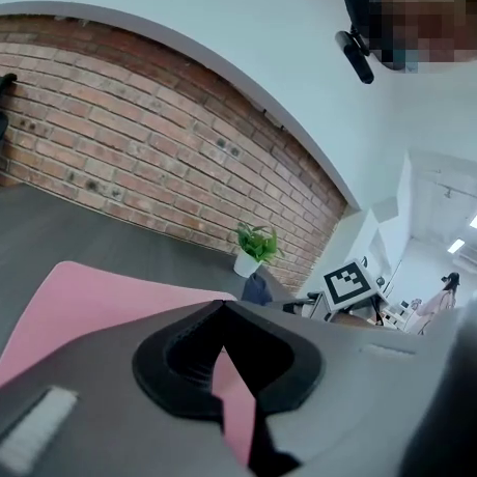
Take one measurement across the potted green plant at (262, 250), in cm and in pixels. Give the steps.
Physical size ≈ 13.8 cm
Edges: (241, 249), (276, 251)
Apparent size = √((276 - 241)² + (251 - 249)²) = 35 px
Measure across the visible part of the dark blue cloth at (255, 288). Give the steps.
Physical size ≈ 5.3 cm
Edges: (245, 286), (270, 292)
Apparent size = √((270 - 245)² + (292 - 286)²) = 26 px
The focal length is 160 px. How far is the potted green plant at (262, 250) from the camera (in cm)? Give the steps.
Distance from the camera = focal length × physical size / apparent size = 160 × 13.8 / 35 = 63.1 cm
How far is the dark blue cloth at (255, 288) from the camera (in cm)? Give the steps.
Distance from the camera = focal length × physical size / apparent size = 160 × 5.3 / 26 = 32.6 cm
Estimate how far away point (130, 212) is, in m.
0.554
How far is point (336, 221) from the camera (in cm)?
108.5
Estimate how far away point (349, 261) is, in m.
0.188
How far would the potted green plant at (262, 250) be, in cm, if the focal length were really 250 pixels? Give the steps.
Distance from the camera = focal length × physical size / apparent size = 250 × 13.8 / 35 = 98.6 cm
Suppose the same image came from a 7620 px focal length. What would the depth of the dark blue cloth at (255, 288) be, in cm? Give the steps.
Distance from the camera = focal length × physical size / apparent size = 7620 × 5.3 / 26 = 1553.3 cm
